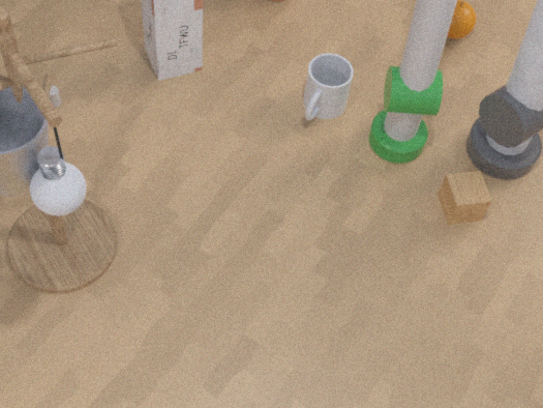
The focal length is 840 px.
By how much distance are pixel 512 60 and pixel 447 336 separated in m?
0.529

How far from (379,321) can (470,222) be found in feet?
0.715

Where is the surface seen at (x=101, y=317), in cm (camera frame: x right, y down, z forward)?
(-22.1, 14.8, 110.5)

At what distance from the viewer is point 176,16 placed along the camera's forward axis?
1.220 metres

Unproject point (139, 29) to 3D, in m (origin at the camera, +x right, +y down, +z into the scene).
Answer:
(-0.217, -0.286, 1.379)

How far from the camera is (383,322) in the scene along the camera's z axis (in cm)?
113.0

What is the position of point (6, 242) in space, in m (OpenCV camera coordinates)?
(-0.357, 0.052, 1.141)

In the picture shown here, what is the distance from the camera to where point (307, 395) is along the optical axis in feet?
3.508

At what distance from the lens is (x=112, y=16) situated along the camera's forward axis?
1.391 metres

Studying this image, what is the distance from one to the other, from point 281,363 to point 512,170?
458mm

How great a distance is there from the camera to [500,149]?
49.18 inches

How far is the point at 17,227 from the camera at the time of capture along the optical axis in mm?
1152

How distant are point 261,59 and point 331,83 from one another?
0.124m

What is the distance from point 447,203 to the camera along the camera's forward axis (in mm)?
1211

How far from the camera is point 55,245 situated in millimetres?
1141

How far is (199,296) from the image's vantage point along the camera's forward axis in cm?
113.1
